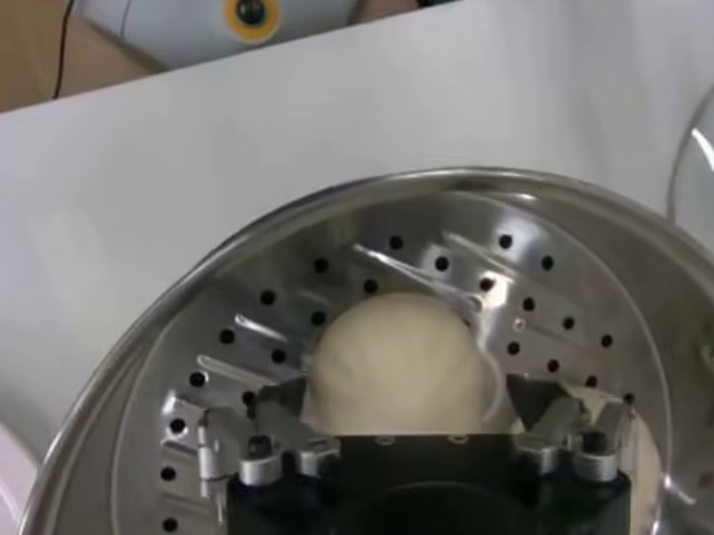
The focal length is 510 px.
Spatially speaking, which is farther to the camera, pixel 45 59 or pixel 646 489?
pixel 45 59

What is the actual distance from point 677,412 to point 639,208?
0.469 feet

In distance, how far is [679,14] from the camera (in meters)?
0.42

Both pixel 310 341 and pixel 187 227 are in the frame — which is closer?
pixel 310 341

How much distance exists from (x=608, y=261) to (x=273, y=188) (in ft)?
0.76

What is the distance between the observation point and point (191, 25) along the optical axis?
0.82m

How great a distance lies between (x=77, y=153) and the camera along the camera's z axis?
0.35 meters

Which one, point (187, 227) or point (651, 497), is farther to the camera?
point (187, 227)

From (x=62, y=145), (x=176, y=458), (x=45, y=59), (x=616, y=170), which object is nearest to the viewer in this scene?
(x=176, y=458)

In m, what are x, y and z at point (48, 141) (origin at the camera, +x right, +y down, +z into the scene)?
(-0.205, -0.084, 0.349)

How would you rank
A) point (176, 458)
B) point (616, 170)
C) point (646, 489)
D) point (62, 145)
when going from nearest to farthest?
point (176, 458) → point (646, 489) → point (62, 145) → point (616, 170)

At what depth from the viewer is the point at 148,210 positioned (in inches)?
14.27

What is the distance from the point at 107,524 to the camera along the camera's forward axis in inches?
8.82

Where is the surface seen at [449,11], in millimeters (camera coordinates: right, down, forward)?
(72, -199, 392)

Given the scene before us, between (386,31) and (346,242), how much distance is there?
22.9 cm

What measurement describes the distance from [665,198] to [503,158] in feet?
0.50

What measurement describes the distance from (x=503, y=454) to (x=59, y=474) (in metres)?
0.15

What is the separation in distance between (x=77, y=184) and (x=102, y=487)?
0.22 metres

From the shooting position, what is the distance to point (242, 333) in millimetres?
229

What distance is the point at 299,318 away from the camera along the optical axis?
0.764 feet

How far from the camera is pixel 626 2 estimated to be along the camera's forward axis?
411 millimetres

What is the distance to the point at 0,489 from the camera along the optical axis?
0.36 metres

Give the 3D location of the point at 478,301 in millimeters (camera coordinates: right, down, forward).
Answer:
(60, 17, 246)
